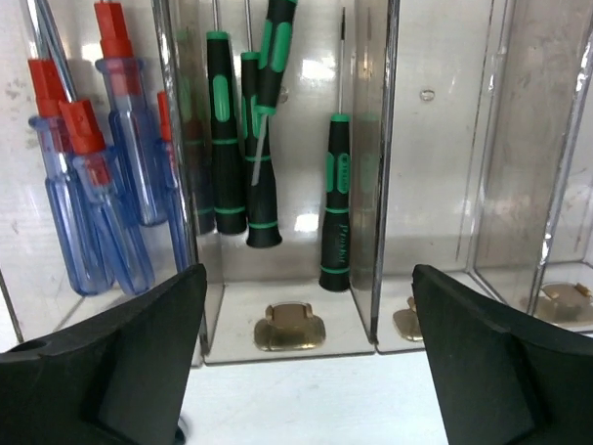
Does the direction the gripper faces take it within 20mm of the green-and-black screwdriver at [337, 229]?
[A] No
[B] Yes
A
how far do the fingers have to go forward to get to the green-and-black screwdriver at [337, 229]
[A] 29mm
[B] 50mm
B
